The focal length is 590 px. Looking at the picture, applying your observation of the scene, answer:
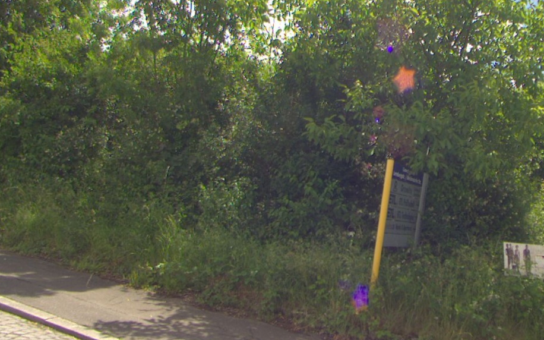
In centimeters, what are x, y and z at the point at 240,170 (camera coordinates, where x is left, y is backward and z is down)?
(52, -1073, 2)

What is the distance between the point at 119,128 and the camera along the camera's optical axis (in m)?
13.3

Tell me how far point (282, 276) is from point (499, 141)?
509 centimetres

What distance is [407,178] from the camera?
7.70 metres

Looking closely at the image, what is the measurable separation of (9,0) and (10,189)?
5.97 m

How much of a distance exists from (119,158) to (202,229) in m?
2.72

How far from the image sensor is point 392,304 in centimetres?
694

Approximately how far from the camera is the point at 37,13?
15204mm

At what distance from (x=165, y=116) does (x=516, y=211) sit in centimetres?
639

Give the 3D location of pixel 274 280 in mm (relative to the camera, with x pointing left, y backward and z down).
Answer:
(-50, -7421, 1351)

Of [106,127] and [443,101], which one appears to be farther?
[106,127]

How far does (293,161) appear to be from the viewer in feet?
28.9

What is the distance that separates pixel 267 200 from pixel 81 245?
2988 millimetres

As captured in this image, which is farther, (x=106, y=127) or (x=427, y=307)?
(x=106, y=127)

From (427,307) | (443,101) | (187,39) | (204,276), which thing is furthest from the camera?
(187,39)

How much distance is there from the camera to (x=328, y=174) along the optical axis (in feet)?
29.6

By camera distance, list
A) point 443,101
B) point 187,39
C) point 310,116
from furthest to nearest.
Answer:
point 187,39
point 443,101
point 310,116

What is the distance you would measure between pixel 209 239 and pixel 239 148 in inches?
94.0

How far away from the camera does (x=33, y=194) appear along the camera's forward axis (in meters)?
11.3

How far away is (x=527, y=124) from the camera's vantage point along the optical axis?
25.6ft

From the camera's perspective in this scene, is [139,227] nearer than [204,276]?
No

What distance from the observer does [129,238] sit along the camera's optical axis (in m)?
9.18

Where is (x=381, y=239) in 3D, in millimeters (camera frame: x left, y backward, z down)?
(-1378, -7197, 831)
